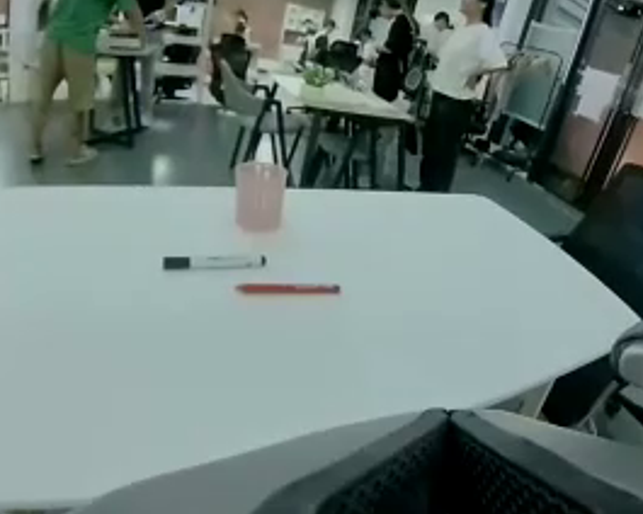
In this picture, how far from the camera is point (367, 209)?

32.5 in.

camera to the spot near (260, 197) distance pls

25.4 in.

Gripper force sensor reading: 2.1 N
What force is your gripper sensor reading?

2.1 N

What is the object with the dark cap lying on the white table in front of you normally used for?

It looks like a marker, which is normally used for writing or drawing.

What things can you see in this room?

Tables, chairs, a pink cup, a marker, a red pen, a plant and several people.

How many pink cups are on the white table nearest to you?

There is one pink cup on the table.

